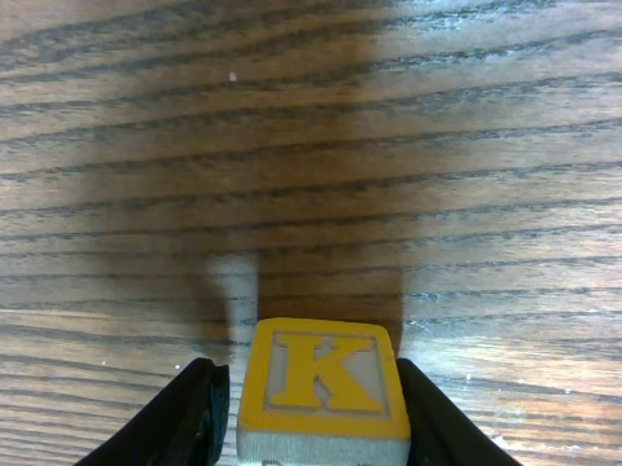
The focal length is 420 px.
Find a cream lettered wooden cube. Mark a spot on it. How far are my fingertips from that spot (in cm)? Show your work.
Where the fingertips would meet: at (287, 382), depth ≈ 9.5 cm
Cream lettered wooden cube: at (323, 416), depth ≈ 7.3 cm
Forward = object depth − fingertip depth = 7.3 − 9.5 = -2.2 cm
Right of the fingertips ≈ 0.6 cm
Down from the fingertips ≈ -0.2 cm
Straight-line distance = √(forward² + right² + down²) = √((-2.2)² + 0.6² + (-0.2)²) = 2.3 cm
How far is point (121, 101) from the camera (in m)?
0.08
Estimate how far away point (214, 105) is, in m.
0.08
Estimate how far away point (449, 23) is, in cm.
6.9
